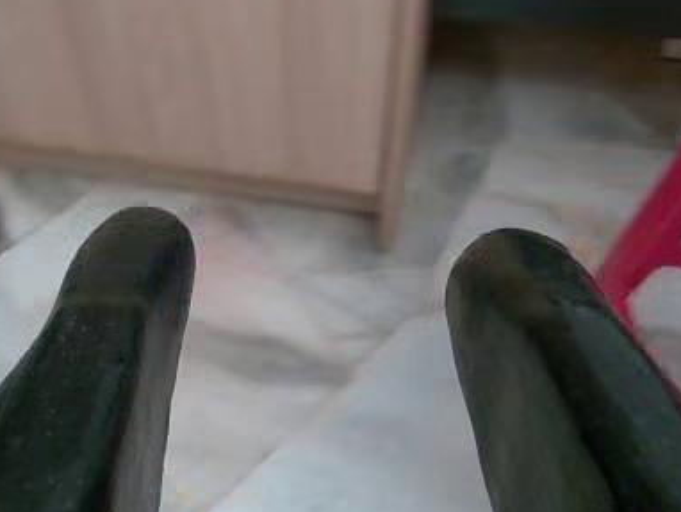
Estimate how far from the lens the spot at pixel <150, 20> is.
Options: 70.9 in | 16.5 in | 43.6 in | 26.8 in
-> 26.8 in
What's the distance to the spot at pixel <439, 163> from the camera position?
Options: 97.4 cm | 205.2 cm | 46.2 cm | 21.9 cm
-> 97.4 cm
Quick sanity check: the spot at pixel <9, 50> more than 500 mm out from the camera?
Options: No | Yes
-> Yes
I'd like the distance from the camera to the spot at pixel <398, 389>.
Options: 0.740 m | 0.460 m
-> 0.740 m
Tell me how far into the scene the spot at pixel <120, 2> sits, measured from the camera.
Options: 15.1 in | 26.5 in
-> 26.5 in
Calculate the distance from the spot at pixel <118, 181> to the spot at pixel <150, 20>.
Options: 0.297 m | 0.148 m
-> 0.297 m
